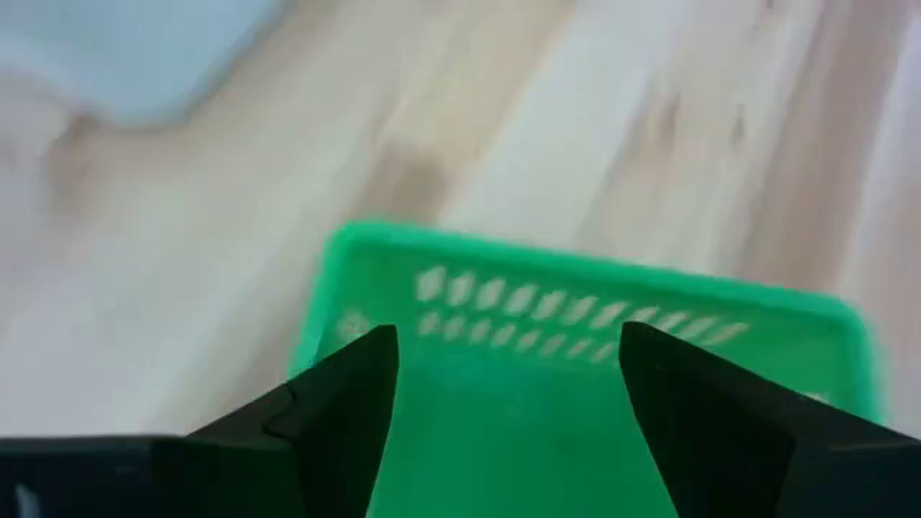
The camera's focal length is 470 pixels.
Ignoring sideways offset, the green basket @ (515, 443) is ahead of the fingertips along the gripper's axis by 0.5 inches.
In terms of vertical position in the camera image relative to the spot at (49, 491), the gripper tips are further up.
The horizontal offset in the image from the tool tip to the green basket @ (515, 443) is 0.2 inches to the right.
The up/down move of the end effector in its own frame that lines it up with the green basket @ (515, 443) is 1.6 inches down.
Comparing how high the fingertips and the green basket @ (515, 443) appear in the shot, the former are higher.
